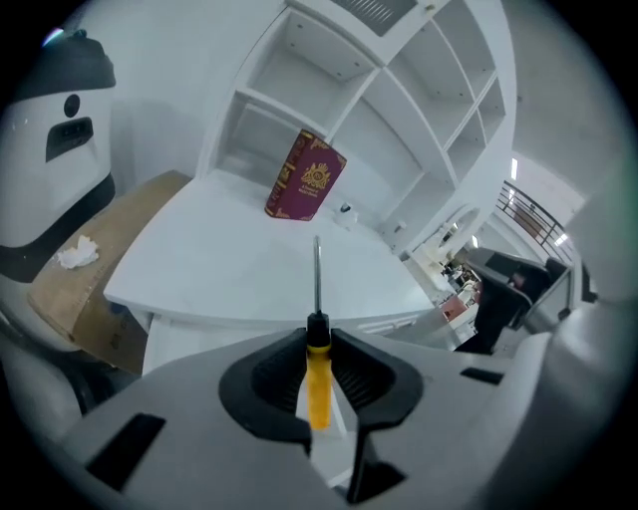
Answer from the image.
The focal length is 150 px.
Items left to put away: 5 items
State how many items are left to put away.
There are 5 items left to put away.
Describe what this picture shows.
A gripper holds a small tool in front of a white desk with shelves, in a room with a cardboard box on the left and a dark chair on the right.
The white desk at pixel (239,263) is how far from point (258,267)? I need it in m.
It's about 0.033 meters.
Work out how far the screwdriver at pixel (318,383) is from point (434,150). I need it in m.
Around 0.835 meters, point to point.
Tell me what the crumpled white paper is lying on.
The crumpled white paper is on the brown cardboard box.
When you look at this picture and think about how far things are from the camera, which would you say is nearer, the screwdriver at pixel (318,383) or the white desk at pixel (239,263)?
The screwdriver is closest.
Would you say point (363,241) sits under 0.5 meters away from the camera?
nope
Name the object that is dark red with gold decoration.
It is a book, or a box made to look like one.
